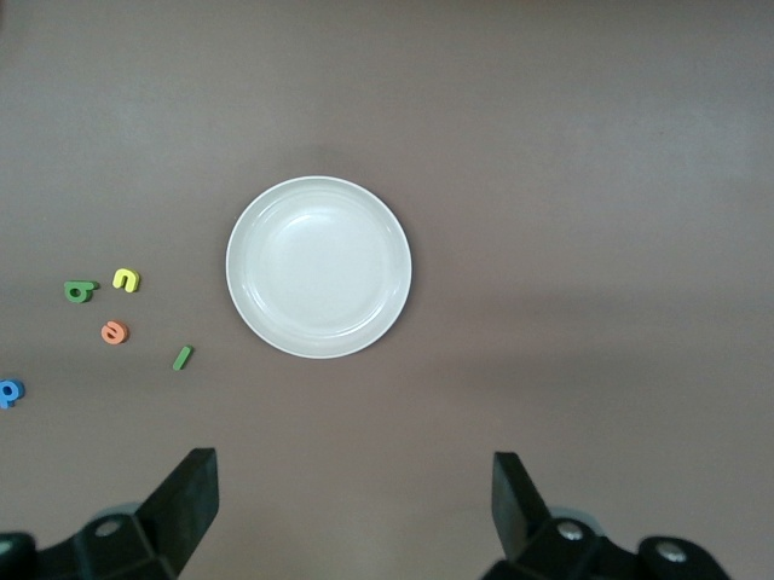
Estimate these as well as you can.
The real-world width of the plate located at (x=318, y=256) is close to 7.8 inches.
